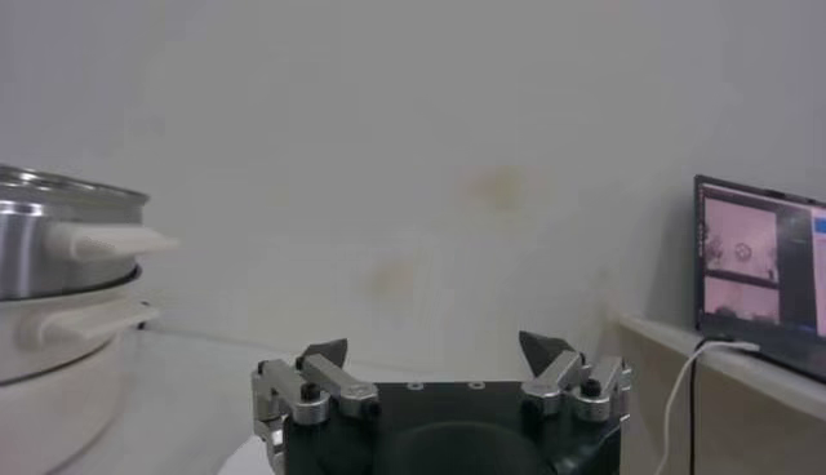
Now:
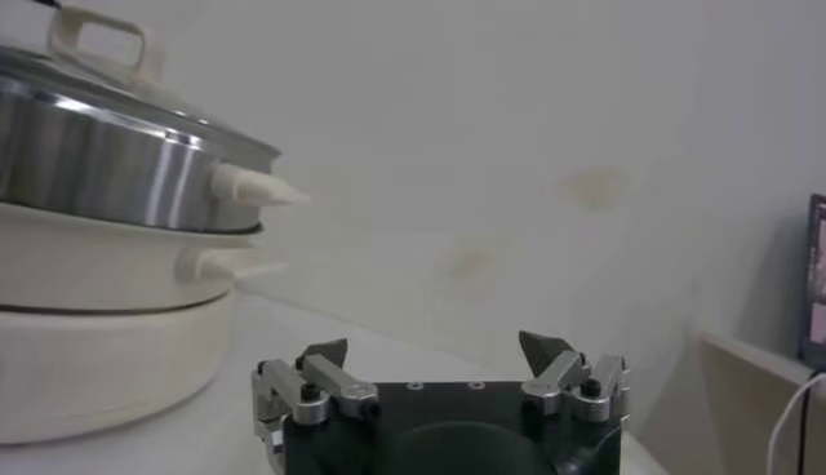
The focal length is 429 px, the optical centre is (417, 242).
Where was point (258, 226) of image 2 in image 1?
[135, 273]
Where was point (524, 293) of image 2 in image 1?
[444, 299]
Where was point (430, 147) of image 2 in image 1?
[335, 167]
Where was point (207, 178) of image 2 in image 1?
[41, 243]
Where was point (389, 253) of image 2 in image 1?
[306, 276]
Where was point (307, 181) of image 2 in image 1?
[214, 213]
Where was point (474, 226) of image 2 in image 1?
[387, 240]
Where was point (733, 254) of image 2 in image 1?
[635, 239]
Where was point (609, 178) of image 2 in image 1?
[512, 180]
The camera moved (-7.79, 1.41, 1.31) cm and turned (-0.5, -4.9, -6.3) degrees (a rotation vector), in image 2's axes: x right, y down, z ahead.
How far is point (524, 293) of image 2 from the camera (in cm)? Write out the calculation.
Match in image 1: (444, 299)
Lens distortion: small
Corrected for the turn = (444, 299) rotated by (0.5, 4.9, 6.3) degrees = (475, 300)
Disparity in x = 475 − 524 = -49 px
Pixels from centre = 475 − 417 = 58 px
Depth = (focal length × move right − pixels from centre × move ahead) / disparity = (429 × (-7.79) − 58 × 1.31) / (-49) = (-3341.91 − 75.98) / (-49) = -3417.89 / (-49) = 69.8 cm
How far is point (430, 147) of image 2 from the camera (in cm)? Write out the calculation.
Match in image 1: (335, 167)
Lens distortion: small
Corrected for the turn = (335, 167) rotated by (0.5, 4.9, 6.3) degrees = (381, 158)
Disparity in x = 381 − 430 = -49 px
Pixels from centre = 381 − 417 = -36 px
Depth = (focal length × move right − pixels from centre × move ahead) / disparity = (429 × (-7.79) − (-36) × 1.31) / (-49) = (-3341.91 − (-47.16)) / (-49) = -3294.75 / (-49) = 67.2 cm
